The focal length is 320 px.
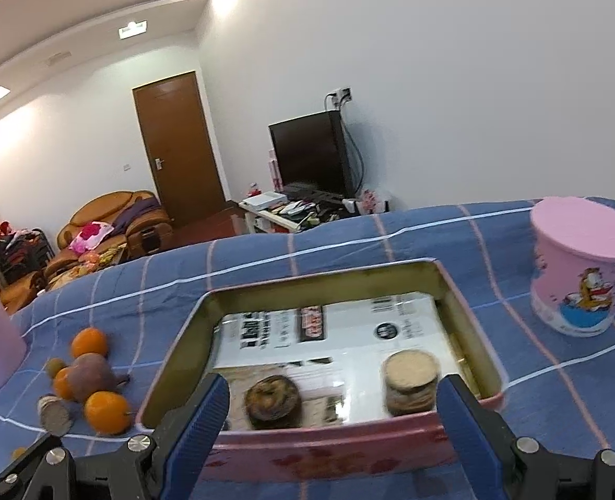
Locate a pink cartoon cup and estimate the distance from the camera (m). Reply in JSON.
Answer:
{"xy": [583, 271], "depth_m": 0.158}

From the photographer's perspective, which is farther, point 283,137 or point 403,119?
point 283,137

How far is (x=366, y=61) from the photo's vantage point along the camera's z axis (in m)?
1.296

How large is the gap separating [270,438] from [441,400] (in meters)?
0.081

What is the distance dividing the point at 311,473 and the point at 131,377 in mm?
207

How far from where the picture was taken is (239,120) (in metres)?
3.071

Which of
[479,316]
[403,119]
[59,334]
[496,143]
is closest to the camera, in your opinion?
[479,316]

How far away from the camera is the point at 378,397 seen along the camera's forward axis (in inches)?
7.26

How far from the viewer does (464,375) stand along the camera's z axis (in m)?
0.178

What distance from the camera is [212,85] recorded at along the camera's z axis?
3.569 m

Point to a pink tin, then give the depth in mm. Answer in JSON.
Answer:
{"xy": [306, 454], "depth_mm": 129}

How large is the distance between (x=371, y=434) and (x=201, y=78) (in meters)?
4.771

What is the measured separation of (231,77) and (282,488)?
3.429m

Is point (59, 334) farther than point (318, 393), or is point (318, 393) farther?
point (59, 334)

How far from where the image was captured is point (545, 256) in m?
0.189

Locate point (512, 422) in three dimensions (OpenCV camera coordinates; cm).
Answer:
(11.8, 9.6, 13.7)

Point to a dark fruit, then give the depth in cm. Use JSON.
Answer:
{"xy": [272, 400], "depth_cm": 17.5}

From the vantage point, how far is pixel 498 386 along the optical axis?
122 millimetres

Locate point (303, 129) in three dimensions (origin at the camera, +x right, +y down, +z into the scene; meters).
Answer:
(-0.029, -0.667, 1.684)

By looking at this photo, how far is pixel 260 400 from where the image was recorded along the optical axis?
0.176 meters
